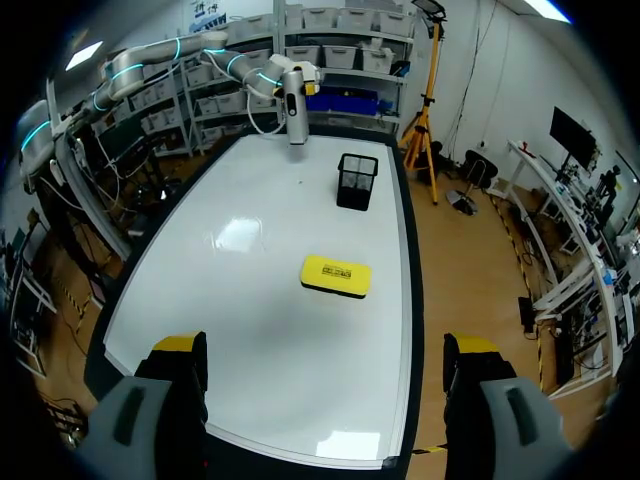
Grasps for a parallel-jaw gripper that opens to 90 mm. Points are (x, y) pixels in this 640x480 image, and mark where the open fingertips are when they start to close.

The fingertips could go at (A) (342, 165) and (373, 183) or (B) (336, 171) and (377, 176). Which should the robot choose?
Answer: B

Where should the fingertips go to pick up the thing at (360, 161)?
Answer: [[336, 171], [378, 178]]

